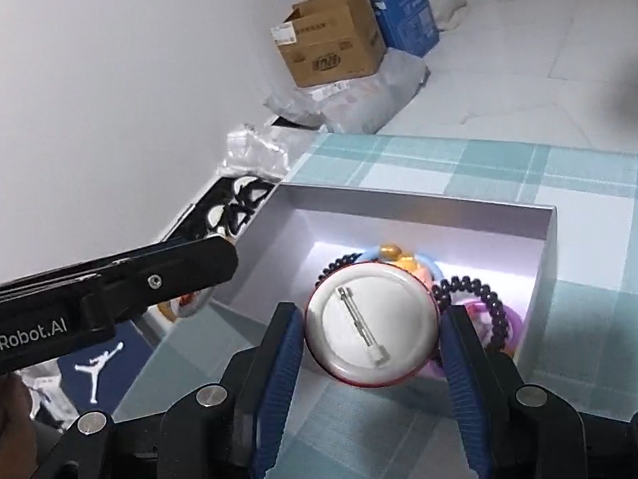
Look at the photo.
[request] Which of the round badge or the box located at column 330, row 39 would leave less free room in a box after being packed? Return JSON.
[reply] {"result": "the box"}
[request] When carrying the round badge past obstacles, does the arm need less clearance than with the box located at column 330, row 39? Return JSON.
[reply] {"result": "yes"}
